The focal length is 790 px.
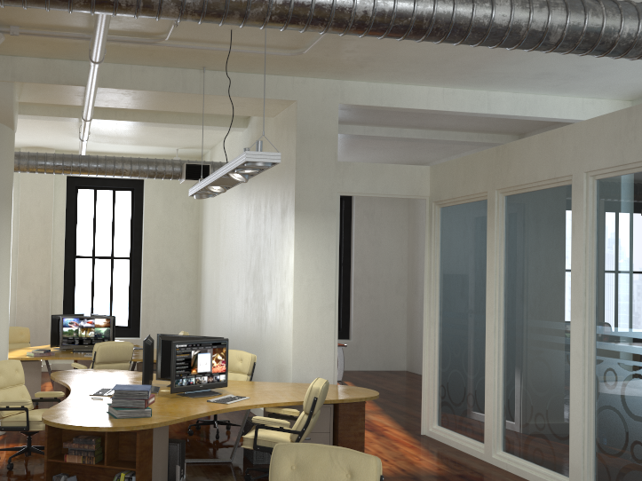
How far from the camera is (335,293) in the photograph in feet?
32.4

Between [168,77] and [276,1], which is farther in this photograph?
[168,77]

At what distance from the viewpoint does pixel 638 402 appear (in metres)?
6.84

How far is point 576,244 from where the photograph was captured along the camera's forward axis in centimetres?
753

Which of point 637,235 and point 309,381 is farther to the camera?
point 309,381

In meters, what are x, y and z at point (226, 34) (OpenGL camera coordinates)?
(-0.98, 2.13, -8.11)

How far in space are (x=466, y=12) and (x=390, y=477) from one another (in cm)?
477

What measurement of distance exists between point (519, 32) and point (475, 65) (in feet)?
15.0

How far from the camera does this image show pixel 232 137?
13.4 m

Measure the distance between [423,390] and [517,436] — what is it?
1914mm

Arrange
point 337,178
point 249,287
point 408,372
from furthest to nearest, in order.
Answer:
point 408,372, point 249,287, point 337,178

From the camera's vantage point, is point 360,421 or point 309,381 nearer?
point 360,421

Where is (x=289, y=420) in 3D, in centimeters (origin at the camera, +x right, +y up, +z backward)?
(-32, -183, -804)

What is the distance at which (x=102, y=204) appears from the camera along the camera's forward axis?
2323 cm

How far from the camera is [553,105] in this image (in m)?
11.0

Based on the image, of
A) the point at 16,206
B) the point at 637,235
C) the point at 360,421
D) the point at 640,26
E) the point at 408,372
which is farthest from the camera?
the point at 408,372

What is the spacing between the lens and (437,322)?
33.2ft

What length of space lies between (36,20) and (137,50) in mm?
1305

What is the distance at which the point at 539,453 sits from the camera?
806cm

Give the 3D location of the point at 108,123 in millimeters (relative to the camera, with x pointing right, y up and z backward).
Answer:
(-3296, 1822, -11960)

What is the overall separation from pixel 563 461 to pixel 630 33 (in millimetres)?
4213

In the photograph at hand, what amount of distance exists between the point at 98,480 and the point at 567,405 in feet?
14.3

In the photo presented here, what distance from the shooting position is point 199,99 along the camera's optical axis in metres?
9.73
